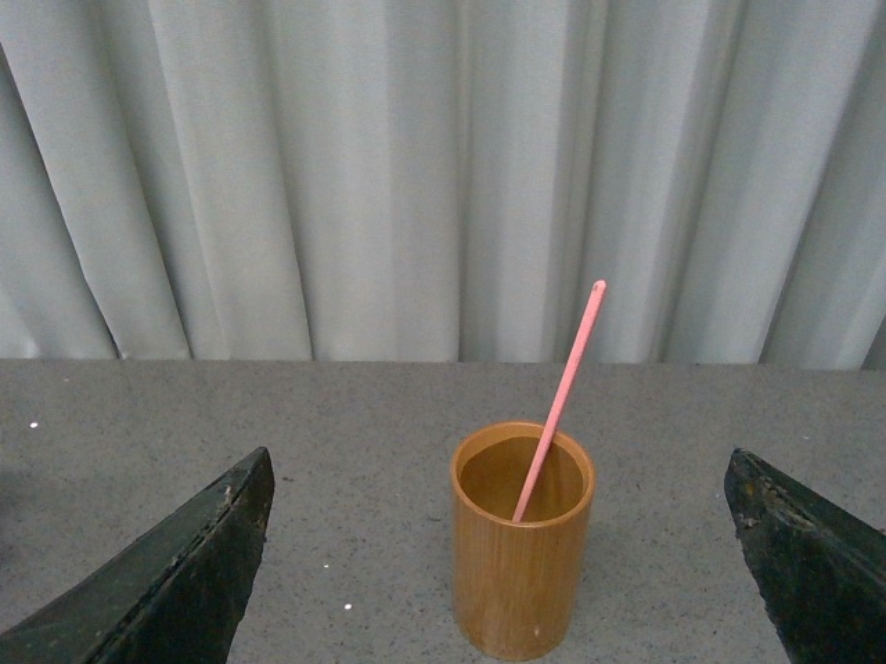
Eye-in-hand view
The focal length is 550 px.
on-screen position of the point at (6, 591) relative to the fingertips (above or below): Below
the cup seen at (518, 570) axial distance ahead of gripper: 0.12 meters
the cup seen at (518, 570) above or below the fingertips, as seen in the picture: Below
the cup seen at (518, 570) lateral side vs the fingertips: Right
